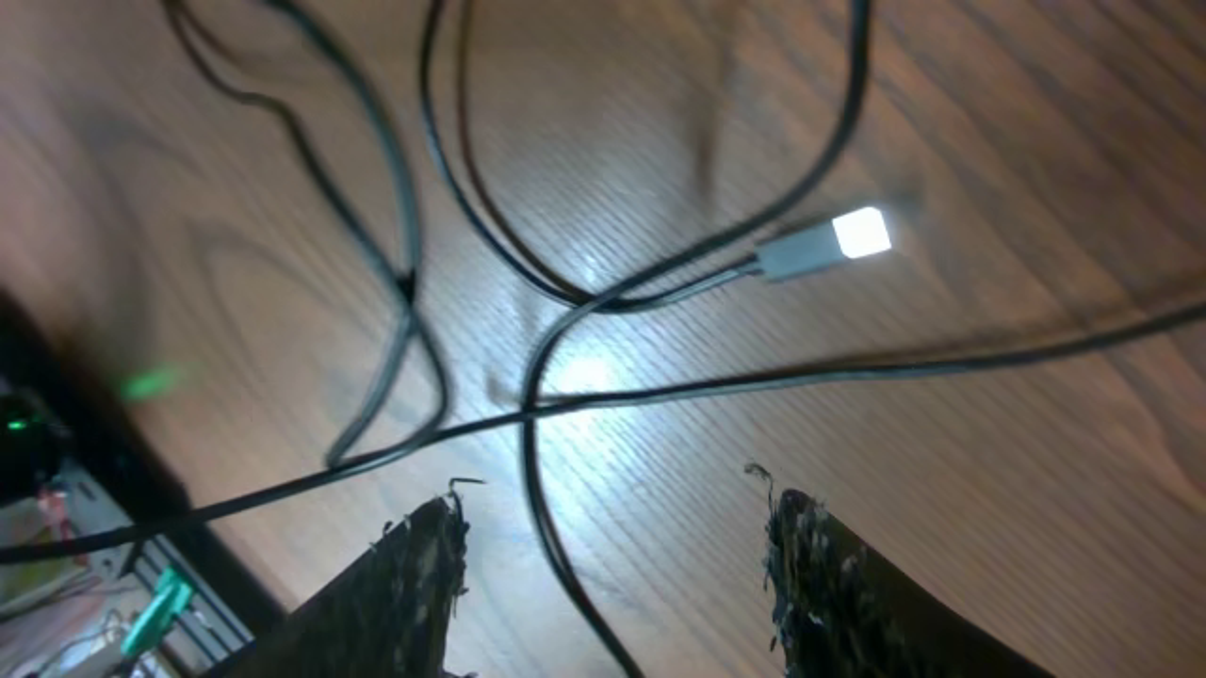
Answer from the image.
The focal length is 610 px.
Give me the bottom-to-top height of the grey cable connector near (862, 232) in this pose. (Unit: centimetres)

2.1 centimetres

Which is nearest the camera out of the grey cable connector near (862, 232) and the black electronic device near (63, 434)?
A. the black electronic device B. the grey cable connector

B

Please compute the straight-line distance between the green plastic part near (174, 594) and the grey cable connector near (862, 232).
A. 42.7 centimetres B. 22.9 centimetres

A

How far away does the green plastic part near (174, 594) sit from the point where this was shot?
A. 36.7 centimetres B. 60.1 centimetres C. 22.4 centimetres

A

